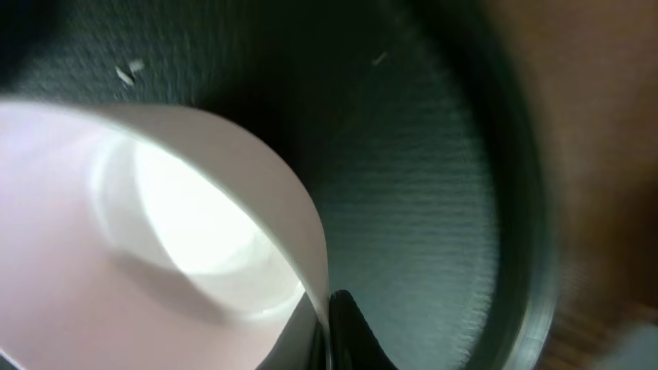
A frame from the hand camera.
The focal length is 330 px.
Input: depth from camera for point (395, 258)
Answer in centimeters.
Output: Around 14.6 centimeters.
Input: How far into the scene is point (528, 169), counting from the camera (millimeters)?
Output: Around 128 millimeters.
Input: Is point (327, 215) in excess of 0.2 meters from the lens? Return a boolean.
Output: False
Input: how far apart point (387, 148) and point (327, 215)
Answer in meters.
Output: Around 0.038 meters.
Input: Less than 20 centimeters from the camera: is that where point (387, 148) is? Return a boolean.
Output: True
